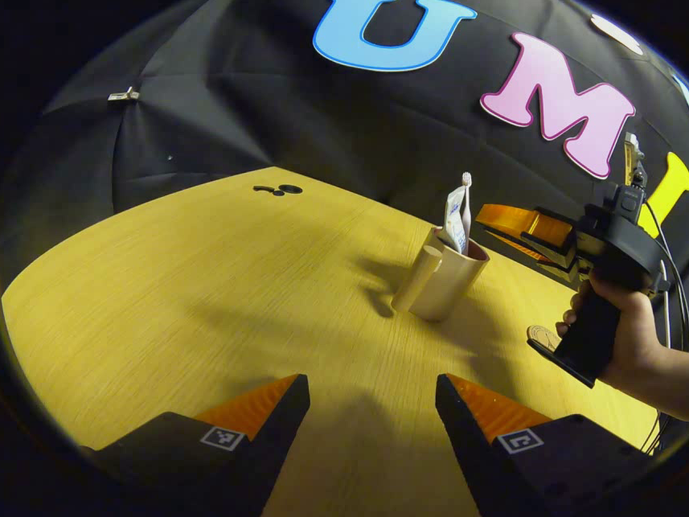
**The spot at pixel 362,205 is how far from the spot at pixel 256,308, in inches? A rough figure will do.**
Approx. 16 in.

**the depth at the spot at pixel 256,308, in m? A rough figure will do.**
Approx. 0.23 m.

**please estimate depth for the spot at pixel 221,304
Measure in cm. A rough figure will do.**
Approx. 22 cm.

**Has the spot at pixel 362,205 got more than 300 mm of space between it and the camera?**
Yep.

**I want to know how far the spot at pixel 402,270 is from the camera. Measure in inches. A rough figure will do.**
Approx. 14 in.

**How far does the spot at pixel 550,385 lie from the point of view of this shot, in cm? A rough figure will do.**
Approx. 21 cm.

